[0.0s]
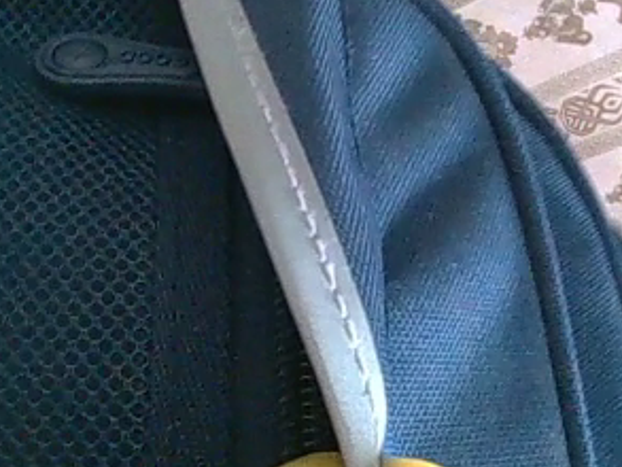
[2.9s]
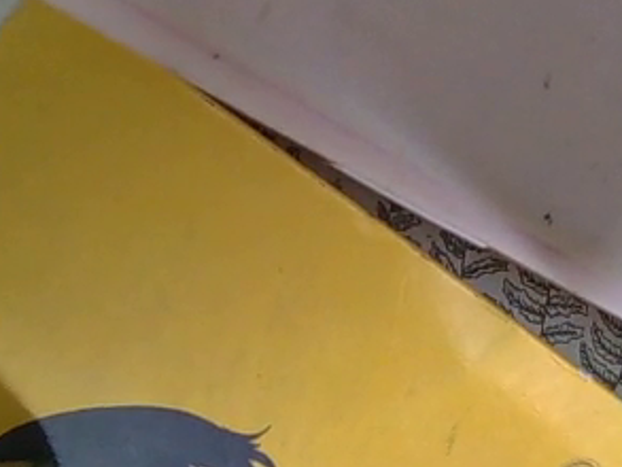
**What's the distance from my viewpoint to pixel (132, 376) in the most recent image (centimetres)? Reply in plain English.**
The estimated depth of pixel (132, 376) in the most recent image from the camera is 9.8 cm.

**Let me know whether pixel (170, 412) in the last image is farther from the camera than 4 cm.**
Yes

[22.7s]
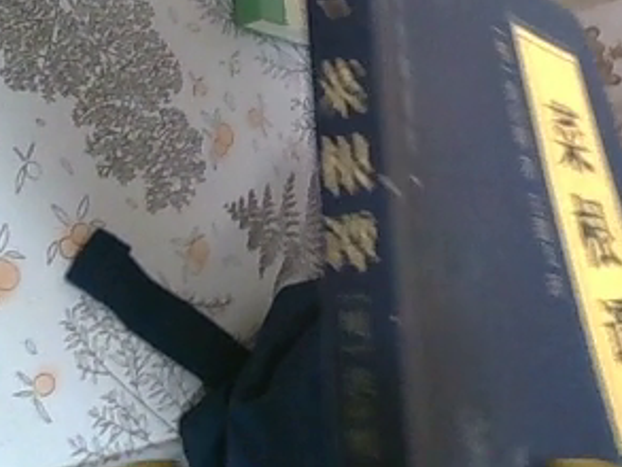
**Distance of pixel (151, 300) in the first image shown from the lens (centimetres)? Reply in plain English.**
The z-distance from the camera to pixel (151, 300) in the first image shown is 10.6 cm.

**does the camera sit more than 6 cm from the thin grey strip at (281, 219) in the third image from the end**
Yes

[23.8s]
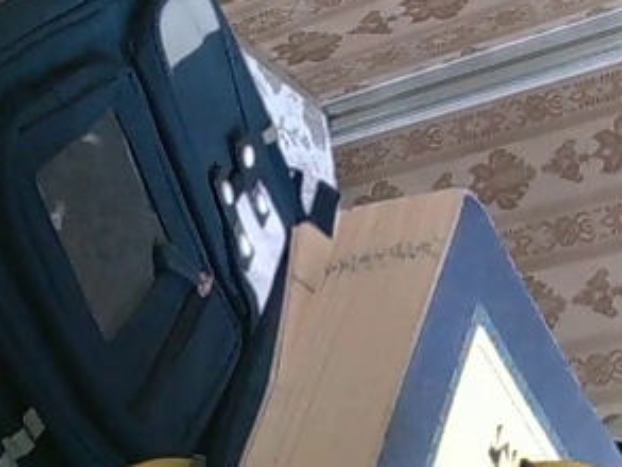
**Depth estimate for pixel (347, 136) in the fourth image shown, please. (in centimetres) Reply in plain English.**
In camera coordinates, pixel (347, 136) in the fourth image shown has a depth of 95.0 cm.

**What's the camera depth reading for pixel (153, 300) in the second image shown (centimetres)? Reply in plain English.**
In camera coordinates, pixel (153, 300) in the second image shown has a depth of 9.7 cm.

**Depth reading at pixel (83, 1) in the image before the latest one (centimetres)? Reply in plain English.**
The estimated depth of pixel (83, 1) in the image before the latest one from the camera is 34.5 cm.

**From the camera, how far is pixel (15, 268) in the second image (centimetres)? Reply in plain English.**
Pixel (15, 268) in the second image is at a depth of 9.0 cm.

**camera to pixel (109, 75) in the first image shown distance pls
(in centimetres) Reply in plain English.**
The depth at pixel (109, 75) in the first image shown is 11.3 cm.

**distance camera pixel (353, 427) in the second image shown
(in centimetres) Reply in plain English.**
The image puts pixel (353, 427) in the second image shown at a depth of 11.2 cm.

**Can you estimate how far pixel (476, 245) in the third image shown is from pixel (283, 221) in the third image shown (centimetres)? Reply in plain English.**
The estimated distance from pixel (476, 245) in the third image shown to pixel (283, 221) in the third image shown is 29.2 cm.

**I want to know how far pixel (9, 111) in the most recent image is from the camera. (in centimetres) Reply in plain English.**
In camera coordinates, pixel (9, 111) in the most recent image has a depth of 31.0 cm.

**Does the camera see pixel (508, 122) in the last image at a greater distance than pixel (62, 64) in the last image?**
Yes

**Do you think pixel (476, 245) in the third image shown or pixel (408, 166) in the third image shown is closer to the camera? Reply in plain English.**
Out of pixel (476, 245) in the third image shown and pixel (408, 166) in the third image shown, closest to the camera is pixel (408, 166) in the third image shown.

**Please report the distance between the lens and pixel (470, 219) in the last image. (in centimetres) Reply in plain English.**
Pixel (470, 219) in the last image has a depth from the camera of 11.8 cm.

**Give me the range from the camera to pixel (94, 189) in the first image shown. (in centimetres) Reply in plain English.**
The estimated depth of pixel (94, 189) in the first image shown from the camera is 11.1 cm.

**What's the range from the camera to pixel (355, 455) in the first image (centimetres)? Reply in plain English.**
Relative to the camera, pixel (355, 455) in the first image sits at a depth of 8.4 cm.

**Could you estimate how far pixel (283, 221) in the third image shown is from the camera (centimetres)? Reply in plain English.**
The image puts pixel (283, 221) in the third image shown at a depth of 42.2 cm.

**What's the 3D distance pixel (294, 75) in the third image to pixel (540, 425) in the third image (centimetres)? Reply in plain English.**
The distance separating pixel (294, 75) in the third image and pixel (540, 425) in the third image is roughly 33.6 cm.

